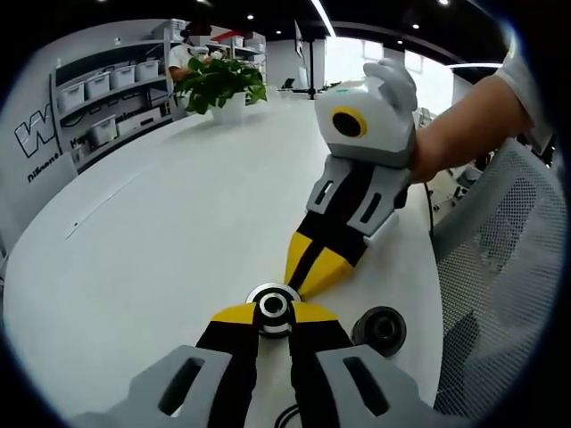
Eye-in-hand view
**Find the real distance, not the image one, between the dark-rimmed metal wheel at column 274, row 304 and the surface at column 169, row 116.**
Close to 2542 mm.

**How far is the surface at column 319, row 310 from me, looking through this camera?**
Its depth is about 93 mm.

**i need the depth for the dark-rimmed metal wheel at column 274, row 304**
Maybe 128 mm.

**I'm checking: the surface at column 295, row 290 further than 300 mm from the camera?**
no

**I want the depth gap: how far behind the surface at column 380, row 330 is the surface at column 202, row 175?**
218 mm more distance.

